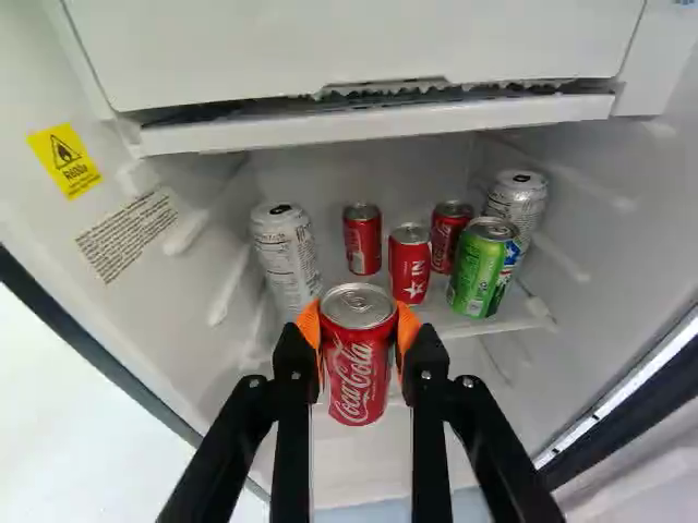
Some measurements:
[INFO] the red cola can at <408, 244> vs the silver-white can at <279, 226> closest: the silver-white can
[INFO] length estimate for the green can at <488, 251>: 0.13 m
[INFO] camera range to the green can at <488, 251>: 0.27 m
